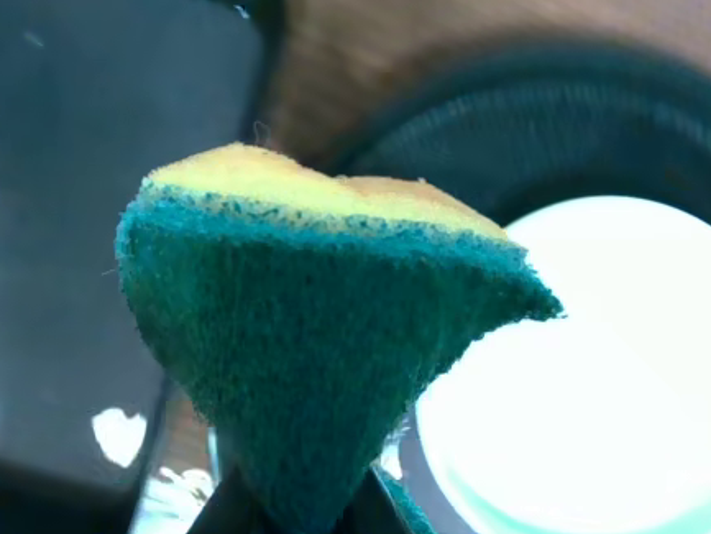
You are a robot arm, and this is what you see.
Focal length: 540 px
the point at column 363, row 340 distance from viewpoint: 6.3cm.
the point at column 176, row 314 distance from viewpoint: 6.3cm.
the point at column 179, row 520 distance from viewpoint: 26.1cm.
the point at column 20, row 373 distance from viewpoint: 23.9cm.
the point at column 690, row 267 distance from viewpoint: 30.2cm.
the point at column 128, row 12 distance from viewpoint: 23.9cm.
